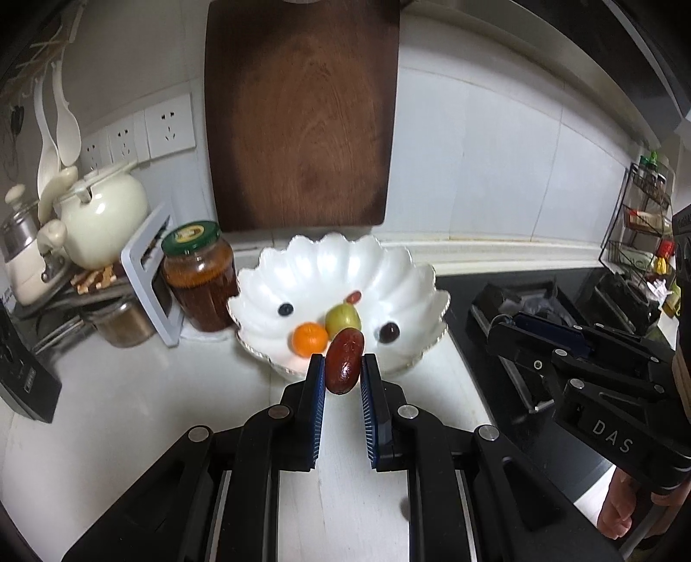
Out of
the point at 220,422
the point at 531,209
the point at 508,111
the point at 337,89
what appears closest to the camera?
the point at 220,422

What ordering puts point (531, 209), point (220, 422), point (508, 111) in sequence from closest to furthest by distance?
point (220, 422), point (508, 111), point (531, 209)

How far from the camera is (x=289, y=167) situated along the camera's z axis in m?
0.35

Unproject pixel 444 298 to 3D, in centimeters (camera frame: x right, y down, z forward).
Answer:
(13.3, 0.8, 32.7)

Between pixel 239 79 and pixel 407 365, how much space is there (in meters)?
0.41

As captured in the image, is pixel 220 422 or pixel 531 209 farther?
pixel 531 209

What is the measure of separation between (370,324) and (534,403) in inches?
10.03

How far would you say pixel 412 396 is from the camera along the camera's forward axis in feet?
0.95

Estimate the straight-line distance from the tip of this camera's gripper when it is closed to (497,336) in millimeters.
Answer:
93

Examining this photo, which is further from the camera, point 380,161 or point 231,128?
point 380,161

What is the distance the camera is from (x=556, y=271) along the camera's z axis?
50.2cm

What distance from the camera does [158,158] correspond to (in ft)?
1.02

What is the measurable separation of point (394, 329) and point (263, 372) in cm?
17.6

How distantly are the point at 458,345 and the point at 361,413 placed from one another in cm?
17.1

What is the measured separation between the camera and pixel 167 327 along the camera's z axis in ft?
0.99

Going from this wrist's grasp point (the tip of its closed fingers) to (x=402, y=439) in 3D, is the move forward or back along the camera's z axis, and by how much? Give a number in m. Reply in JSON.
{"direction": "back", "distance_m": 0.060}

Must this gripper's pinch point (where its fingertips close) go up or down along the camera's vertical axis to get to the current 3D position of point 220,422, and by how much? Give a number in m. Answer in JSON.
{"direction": "down", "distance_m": 0.113}

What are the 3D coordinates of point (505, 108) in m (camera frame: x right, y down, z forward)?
(0.295, -0.332, 0.323)

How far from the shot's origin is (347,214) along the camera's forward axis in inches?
15.83

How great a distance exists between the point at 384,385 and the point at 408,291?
31.5 centimetres

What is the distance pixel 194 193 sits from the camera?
36.7 cm

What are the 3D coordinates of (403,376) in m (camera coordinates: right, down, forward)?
(0.077, 0.104, 0.314)

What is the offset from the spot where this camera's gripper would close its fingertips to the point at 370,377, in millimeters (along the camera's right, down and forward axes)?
(11, -2, -31)

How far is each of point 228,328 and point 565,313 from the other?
1.763 ft

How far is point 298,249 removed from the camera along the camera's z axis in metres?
0.43

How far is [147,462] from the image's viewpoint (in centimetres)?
19.6

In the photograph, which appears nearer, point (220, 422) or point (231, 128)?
point (220, 422)
